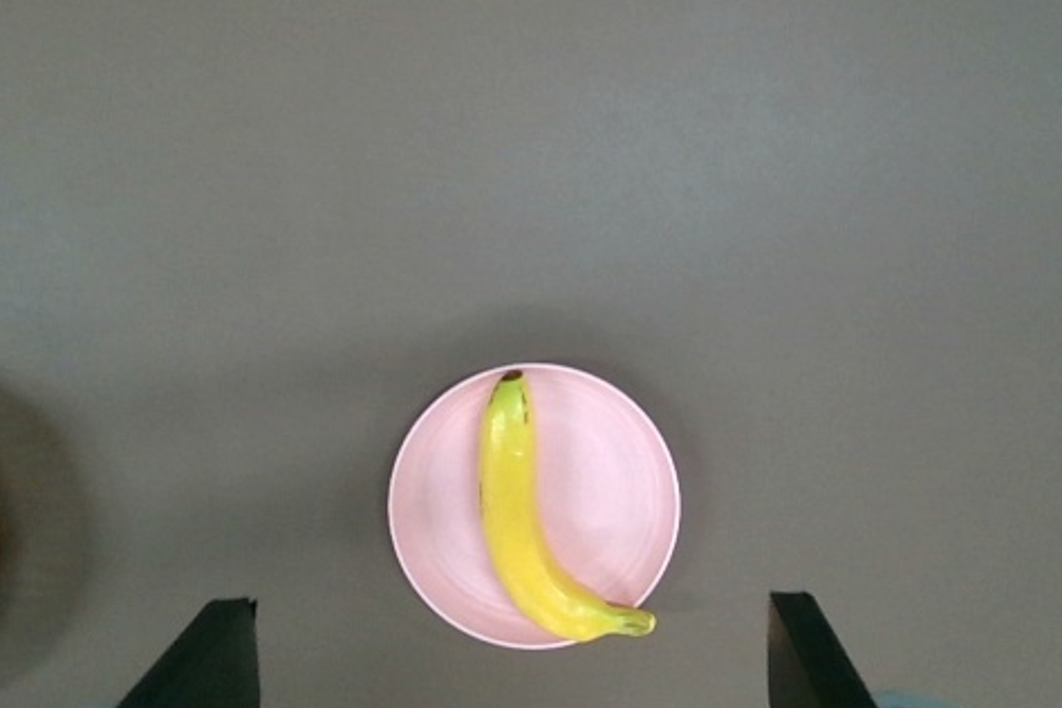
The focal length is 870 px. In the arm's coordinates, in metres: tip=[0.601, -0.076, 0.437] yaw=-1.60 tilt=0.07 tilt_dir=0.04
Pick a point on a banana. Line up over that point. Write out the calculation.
Banana: pixel (543, 588)
Going straight down, the gripper lands at: (552, 350)
Gap right in the picture: about -0.007 m
Gap up in the picture: about -0.153 m
Picture right, in the arm's axes = (cos(yaw), sin(yaw)) = (cos(-1.60), sin(-1.60)) = (-0.029, -1.000)
Picture up, in the arm's axes = (-sin(yaw), cos(yaw)) = (1.000, -0.029)
Move = gap right * picture right + gap up * picture up = -0.007 * (-0.029, -1.000) + (-0.153) * (1.000, -0.029) = (-0.153, 0.011) m
New position = tip + move = (0.601, -0.076) + (-0.153, 0.011) = (0.448, -0.065) m
Length of the move = sqrt((-0.153)^2 + 0.011^2) = 0.153 m
Lined up already (within 0.02 m)? 0.153 >= 0.02, so no
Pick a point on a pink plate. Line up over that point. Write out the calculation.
Pink plate: pixel (606, 469)
Going straight down, the gripper lands at: (552, 350)
Gap right in the picture: about 0.036 m
Gap up in the picture: about -0.082 m
Picture right, in the arm's axes = (cos(yaw), sin(yaw)) = (cos(-1.60), sin(-1.60)) = (-0.029, -1.000)
Picture up, in the arm's axes = (-sin(yaw), cos(yaw)) = (1.000, -0.029)
Move = gap right * picture right + gap up * picture up = 0.036 * (-0.029, -1.000) + (-0.082) * (1.000, -0.029) = (-0.083, -0.034) m
New position = tip + move = (0.601, -0.076) + (-0.083, -0.034) = (0.518, -0.110) m
Length of the move = sqrt((-0.083)^2 + (-0.034)^2) = 0.090 m
Lined up already (within 0.02 m)? 0.090 >= 0.02, so no
